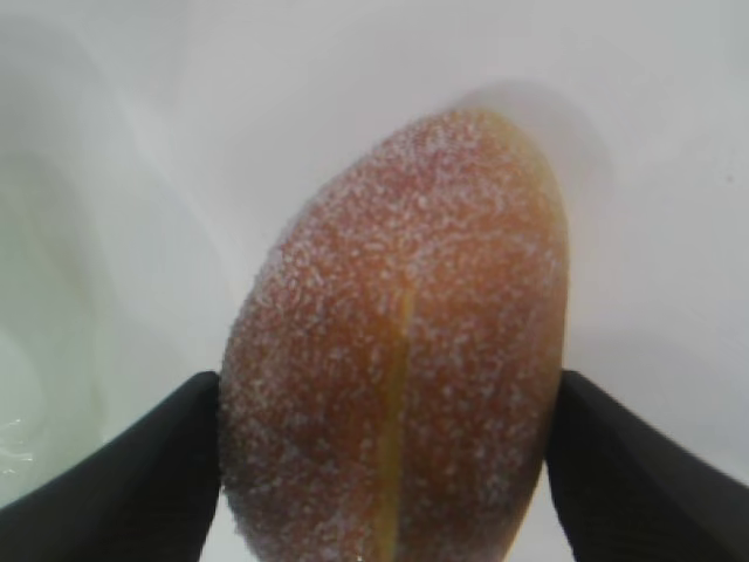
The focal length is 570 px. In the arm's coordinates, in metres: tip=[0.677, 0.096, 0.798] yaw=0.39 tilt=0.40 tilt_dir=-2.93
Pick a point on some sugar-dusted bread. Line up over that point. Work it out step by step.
Sugar-dusted bread: at (398, 353)
Spot straight below the gripper: (387, 413)
Offset right in the picture ≈ 0.011 m
Offset up in the picture ≈ 0.027 m
Picture right, in the arm's axes = (cos(yaw), sin(yaw)) = (cos(0.39), sin(0.39)) = (0.925, 0.380)
Picture up, in the arm's axes = (-sin(yaw), cos(yaw)) = (-0.380, 0.925)
Move = offset right × picture right + offset up × picture up = 0.011 × (0.925, 0.380) + 0.027 × (-0.380, 0.925) = (0.000, 0.029) m
New position = tip + move = (0.677, 0.096) + (0.000, 0.029) = (0.677, 0.125) m
Distance to move = √(0.000² + 0.029²) = 0.029 m
Already lined up (within 0.02 m)? 0.029 ≥ 0.02, so no
